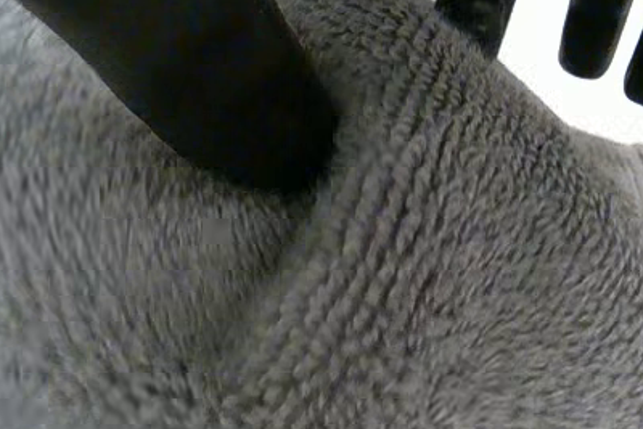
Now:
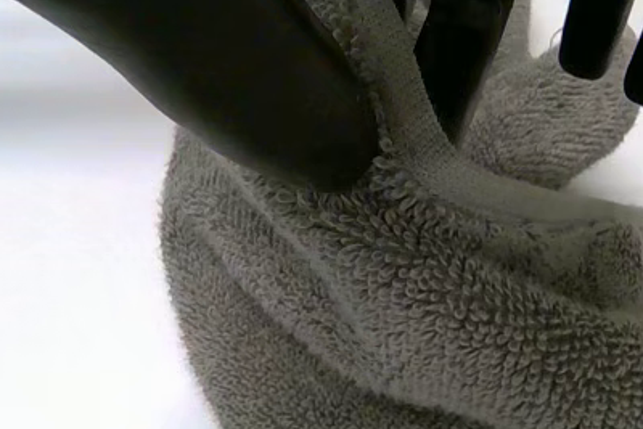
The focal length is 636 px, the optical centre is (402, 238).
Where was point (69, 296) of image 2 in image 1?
out of view
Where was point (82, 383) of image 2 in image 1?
out of view
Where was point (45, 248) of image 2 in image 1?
out of view
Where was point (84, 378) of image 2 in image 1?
out of view
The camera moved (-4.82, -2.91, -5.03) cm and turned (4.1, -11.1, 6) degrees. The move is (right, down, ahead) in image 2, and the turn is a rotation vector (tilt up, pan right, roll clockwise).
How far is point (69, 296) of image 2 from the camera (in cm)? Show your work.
In image 1: out of view, so can't triangulate
Depth ≈ 35.7 cm
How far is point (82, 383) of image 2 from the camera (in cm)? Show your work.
In image 1: out of view, so can't triangulate
Depth ≈ 33.1 cm
